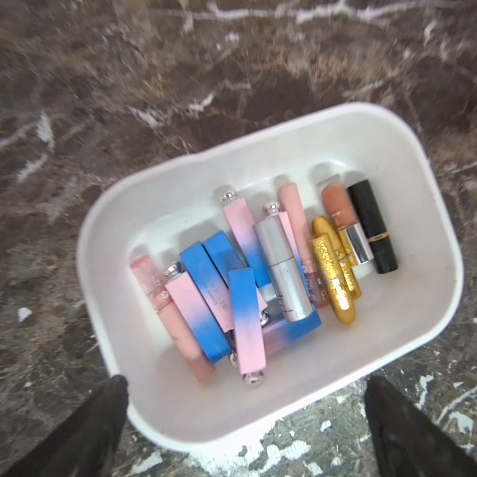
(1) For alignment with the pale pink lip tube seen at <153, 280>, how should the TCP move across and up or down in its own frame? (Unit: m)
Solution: It's 0.074 meters left and 0.037 meters down in the gripper's frame.
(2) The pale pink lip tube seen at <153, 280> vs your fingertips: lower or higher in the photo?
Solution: The pale pink lip tube seen at <153, 280> is higher in the photo.
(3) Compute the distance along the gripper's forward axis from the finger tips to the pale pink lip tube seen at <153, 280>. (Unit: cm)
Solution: About 11.3 centimeters along the axis.
